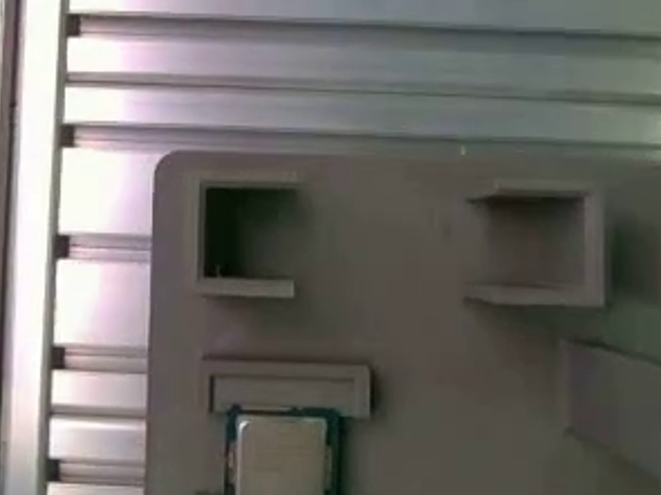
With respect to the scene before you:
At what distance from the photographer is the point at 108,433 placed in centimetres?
31.1

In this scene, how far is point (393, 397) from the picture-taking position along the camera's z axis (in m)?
0.314

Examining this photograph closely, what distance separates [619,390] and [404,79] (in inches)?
4.93

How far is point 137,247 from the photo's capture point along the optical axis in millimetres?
314

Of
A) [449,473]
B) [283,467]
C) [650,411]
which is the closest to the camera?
[650,411]

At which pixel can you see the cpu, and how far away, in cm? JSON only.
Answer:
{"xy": [278, 455], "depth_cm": 29.6}

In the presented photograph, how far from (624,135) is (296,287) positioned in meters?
0.129

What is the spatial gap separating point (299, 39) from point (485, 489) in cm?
17.0

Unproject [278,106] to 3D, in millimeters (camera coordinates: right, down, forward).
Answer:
(-19, -50, 316)

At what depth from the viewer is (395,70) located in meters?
0.320

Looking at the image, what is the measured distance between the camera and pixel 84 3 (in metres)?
0.307

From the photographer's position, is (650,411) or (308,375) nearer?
(650,411)

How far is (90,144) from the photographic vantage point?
12.26 inches

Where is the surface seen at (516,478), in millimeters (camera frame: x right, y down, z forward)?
(63, 79, 320)

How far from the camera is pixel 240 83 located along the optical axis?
0.315 m

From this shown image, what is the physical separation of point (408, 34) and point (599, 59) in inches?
2.69

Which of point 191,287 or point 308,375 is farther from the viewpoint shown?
point 308,375

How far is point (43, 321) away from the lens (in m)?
0.308
